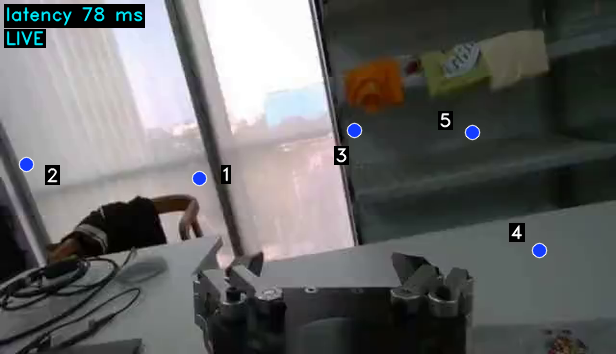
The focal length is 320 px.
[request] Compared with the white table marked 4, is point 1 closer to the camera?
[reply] No
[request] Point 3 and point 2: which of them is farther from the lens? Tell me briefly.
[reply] Point 2, I'd say.
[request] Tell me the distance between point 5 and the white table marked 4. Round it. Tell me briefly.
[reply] About 4 feet.
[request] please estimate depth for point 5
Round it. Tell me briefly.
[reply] Close to 5 feet.
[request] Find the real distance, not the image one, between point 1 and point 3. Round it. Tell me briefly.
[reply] About 3 feet, straight-line.
